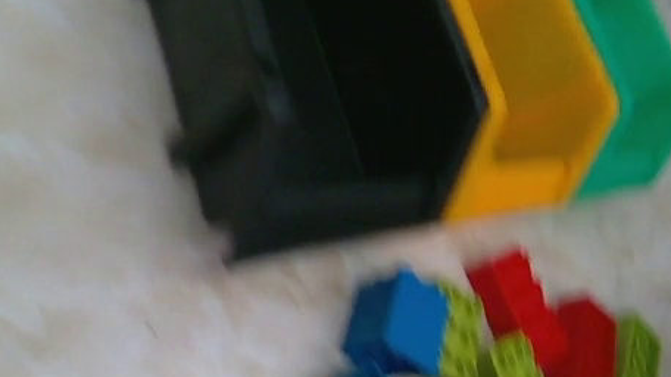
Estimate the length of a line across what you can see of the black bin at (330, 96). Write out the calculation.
Physical size ≈ 13.0 cm
Edges: (169, 76), (450, 10)
Size in the image = √((450 - 169)² + (76 - 10)²) = 289 px
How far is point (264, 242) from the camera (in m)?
0.220
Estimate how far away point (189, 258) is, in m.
0.244
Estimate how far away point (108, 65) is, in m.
0.253
